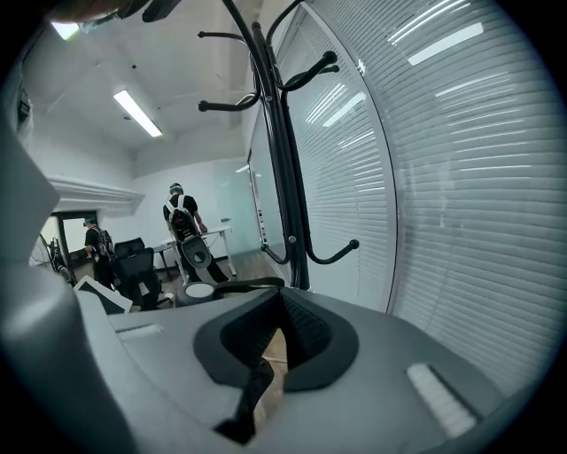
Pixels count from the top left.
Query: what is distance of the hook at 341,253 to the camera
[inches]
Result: approximately 10.9 inches
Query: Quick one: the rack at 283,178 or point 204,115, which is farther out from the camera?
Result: point 204,115
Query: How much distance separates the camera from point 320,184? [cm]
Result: approximately 73.4 centimeters
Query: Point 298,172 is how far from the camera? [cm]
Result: approximately 23.6 centimeters
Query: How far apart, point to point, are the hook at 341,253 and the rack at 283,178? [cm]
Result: approximately 19.9 centimeters
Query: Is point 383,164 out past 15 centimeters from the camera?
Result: yep
